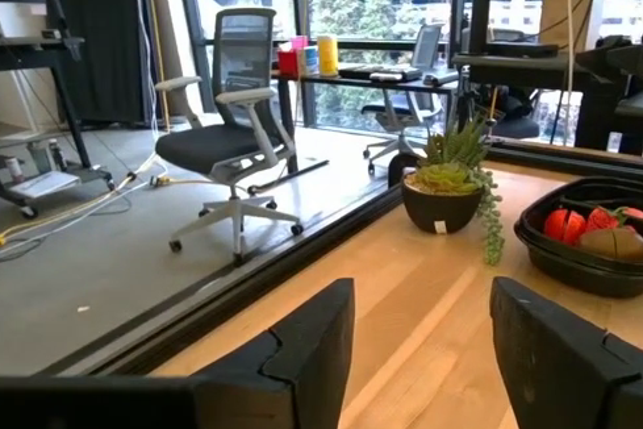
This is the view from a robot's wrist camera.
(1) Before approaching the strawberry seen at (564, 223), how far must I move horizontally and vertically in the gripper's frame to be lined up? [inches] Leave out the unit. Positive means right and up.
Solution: [+7.1, -3.9]
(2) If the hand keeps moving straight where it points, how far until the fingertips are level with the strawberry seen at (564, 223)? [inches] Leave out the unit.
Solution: 13.2
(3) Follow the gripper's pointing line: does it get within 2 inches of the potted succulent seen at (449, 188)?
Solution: no
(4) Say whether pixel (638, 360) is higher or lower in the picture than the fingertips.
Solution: lower
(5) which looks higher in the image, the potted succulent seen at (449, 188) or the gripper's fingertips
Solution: the potted succulent seen at (449, 188)
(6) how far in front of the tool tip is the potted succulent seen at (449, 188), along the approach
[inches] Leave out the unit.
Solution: 14.9
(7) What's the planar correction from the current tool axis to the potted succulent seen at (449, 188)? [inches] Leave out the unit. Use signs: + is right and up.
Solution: [+2.4, -2.8]
